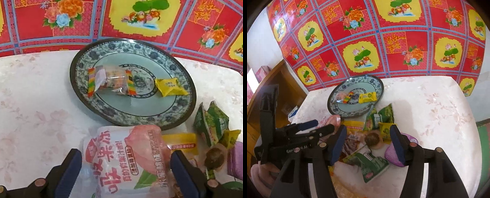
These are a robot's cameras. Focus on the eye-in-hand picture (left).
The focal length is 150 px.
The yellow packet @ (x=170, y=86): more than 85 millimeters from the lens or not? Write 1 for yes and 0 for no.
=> 1
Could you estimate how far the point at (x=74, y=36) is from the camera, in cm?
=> 24.2
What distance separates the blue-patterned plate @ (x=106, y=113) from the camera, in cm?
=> 16.1
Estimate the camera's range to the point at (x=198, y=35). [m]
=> 0.267
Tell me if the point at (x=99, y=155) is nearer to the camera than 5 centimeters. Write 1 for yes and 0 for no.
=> 0
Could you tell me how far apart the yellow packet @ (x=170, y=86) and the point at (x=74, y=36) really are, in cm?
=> 17.7
